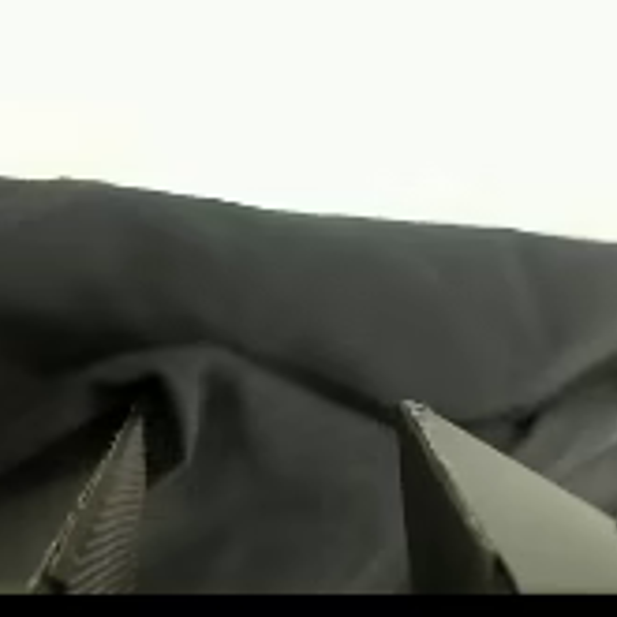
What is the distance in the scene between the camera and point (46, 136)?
181mm

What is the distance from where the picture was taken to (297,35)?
0.220 m

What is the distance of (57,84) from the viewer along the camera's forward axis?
0.180 m

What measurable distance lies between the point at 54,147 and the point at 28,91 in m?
0.013

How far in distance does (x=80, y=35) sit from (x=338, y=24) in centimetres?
7.4

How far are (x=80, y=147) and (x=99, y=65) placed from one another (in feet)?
0.057

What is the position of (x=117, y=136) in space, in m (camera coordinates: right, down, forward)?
(-0.041, -0.037, 0.193)

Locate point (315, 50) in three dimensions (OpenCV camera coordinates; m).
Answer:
(0.002, -0.065, 0.226)

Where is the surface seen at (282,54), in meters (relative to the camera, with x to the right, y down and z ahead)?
(-0.006, -0.062, 0.219)

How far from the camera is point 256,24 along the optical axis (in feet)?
0.691

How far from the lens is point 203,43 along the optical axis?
7.95 inches

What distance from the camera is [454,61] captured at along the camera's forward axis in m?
0.263

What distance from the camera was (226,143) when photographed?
0.214 metres

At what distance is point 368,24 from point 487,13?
1.99 inches

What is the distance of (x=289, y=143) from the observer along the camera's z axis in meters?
0.228

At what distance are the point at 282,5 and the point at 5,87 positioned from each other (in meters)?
0.073

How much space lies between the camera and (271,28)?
0.214 m
